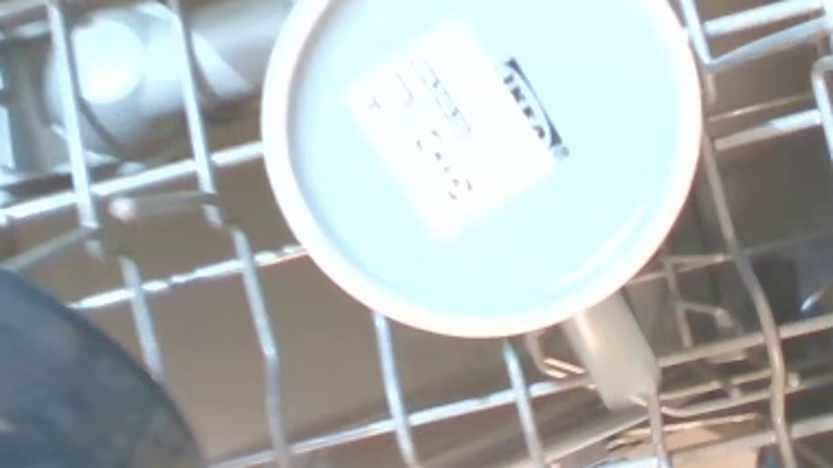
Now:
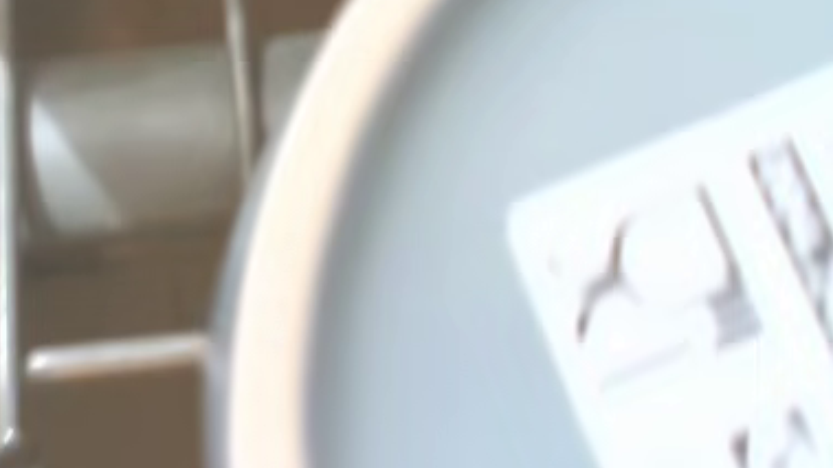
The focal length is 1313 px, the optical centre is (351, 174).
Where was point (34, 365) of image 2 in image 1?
[215, 158]
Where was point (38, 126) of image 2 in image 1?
[198, 45]
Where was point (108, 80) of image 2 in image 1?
[229, 15]
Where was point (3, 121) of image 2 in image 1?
[181, 45]
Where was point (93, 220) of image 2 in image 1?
[234, 88]
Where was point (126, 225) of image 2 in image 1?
[251, 88]
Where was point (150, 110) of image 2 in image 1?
[253, 27]
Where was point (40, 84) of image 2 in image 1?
[195, 24]
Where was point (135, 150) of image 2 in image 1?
[248, 49]
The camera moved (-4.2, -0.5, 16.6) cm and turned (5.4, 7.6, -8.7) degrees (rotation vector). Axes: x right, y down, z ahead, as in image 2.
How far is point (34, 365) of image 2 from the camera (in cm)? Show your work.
In image 1: (215, 158)
Lens distortion: small
Without the rotation = (215, 158) rotated by (-5.4, -7.6, 8.7) degrees = (30, 248)
Shift in y = 248 - 365 = -117 px
Pixels from centre = 248 - 174 = 74 px
Depth = (focal length × move down - pixels from centre × move ahead) / shift = (1313 × (-0.5) - 74 × 16.6) / (-117) = (-656.5 - 1228.4) / (-117) = -1884.9 / (-117) = 16.1 cm
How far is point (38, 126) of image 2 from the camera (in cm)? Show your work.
In image 1: (198, 45)
Lens distortion: small
Without the rotation = (198, 45) rotated by (-5.4, -7.6, 8.7) degrees = (32, 132)
Shift in x = 32 - 38 = -6 px, too small to triangulate
Depth by eye ≈ 18.3 cm
